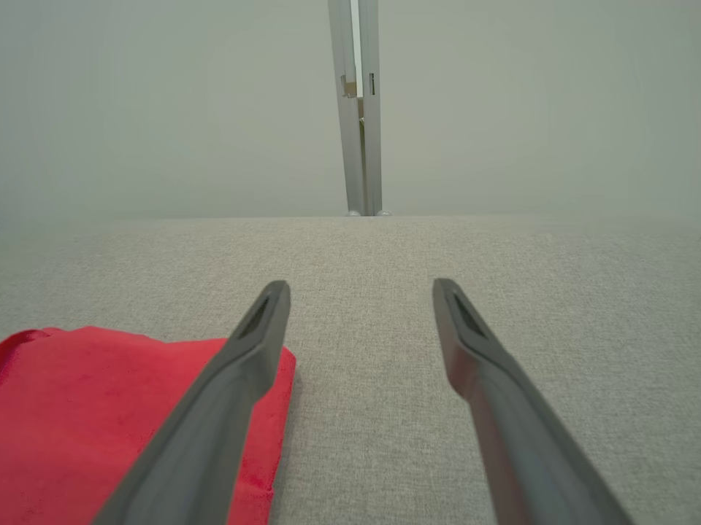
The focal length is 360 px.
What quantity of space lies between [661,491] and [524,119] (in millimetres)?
605

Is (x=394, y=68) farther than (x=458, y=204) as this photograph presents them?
No

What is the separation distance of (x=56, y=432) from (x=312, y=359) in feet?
0.498

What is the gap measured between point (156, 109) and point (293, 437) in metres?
0.737

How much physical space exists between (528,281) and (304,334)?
0.199m

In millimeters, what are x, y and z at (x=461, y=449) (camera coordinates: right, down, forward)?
(60, 102, 196)

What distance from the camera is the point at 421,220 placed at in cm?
44.8

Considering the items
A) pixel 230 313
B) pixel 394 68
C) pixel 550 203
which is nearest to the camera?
pixel 230 313

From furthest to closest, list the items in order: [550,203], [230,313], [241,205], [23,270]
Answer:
[241,205] → [550,203] → [23,270] → [230,313]

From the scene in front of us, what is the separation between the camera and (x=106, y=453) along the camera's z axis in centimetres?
18.4

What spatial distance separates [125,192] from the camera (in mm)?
822

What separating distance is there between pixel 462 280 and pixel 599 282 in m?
0.117

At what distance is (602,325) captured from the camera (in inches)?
10.48

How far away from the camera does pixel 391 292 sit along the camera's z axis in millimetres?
311

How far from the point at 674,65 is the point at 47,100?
1164 mm

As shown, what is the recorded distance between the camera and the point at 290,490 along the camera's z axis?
0.611ft

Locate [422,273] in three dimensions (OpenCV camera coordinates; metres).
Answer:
(0.066, 0.010, 0.333)

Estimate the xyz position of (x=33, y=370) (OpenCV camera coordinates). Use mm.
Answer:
(-199, 68, 218)

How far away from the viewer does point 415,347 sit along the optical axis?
10.14 inches

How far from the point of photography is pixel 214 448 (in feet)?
0.205

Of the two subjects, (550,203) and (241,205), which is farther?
(241,205)

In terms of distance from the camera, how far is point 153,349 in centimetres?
21.5

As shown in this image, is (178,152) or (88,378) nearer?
(88,378)
